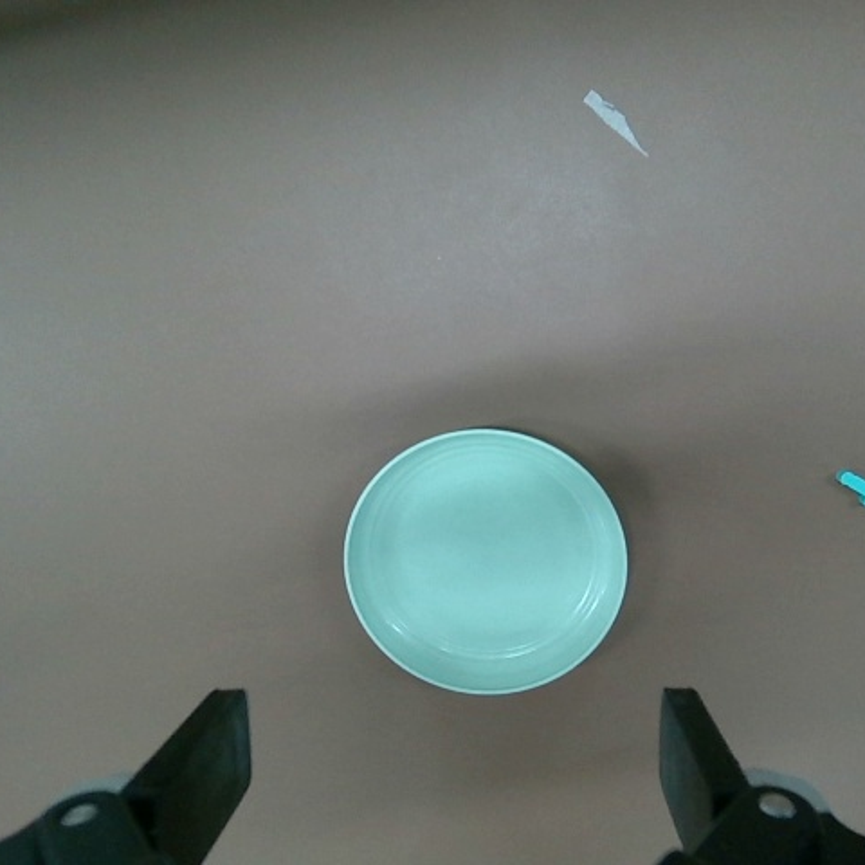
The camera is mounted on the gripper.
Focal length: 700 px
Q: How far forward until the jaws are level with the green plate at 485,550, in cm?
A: Approximately 33.4 centimeters.
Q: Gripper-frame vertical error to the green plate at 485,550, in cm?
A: Down 4.6 centimeters.
